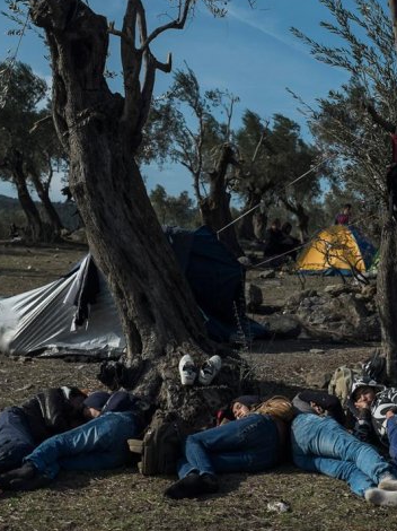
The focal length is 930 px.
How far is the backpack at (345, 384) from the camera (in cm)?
780.5
